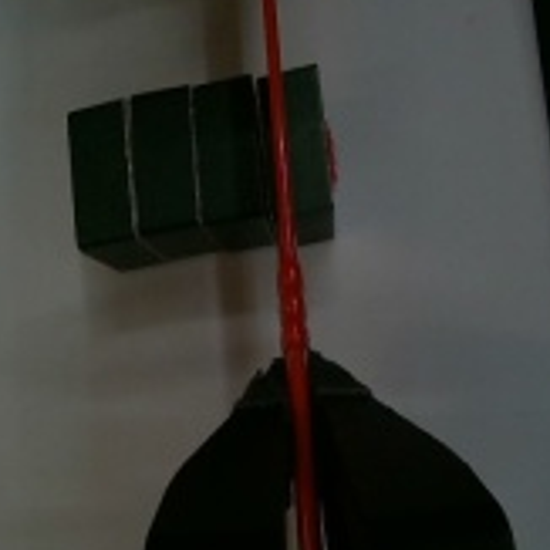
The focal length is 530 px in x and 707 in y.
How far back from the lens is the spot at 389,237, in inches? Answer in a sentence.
The spot at 389,237 sits 7.9 in from the camera.
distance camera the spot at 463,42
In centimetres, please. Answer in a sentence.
The spot at 463,42 lies at roughly 20.7 cm from the camera.
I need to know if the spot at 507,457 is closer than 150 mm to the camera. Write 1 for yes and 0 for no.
0
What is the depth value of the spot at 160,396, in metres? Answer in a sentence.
Seen from the camera, the spot at 160,396 lies at a depth of 0.204 m.
